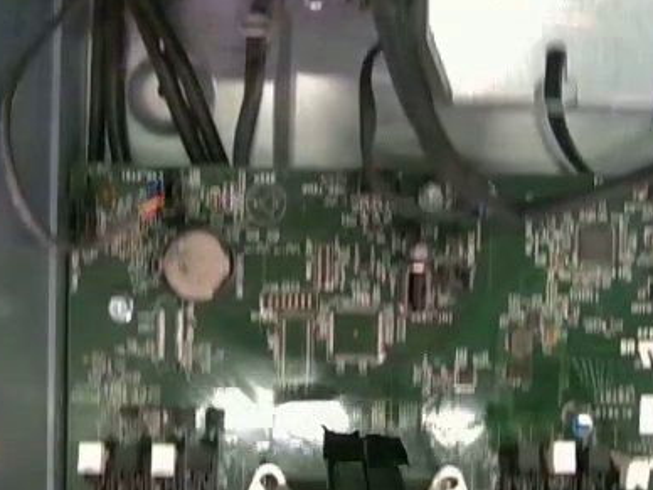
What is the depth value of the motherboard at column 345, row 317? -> 209 millimetres
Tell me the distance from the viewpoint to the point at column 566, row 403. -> 212 millimetres
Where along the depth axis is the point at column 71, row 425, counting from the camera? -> 208 millimetres
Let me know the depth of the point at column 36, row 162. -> 185 millimetres
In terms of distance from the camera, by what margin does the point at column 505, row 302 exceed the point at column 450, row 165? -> 60 millimetres
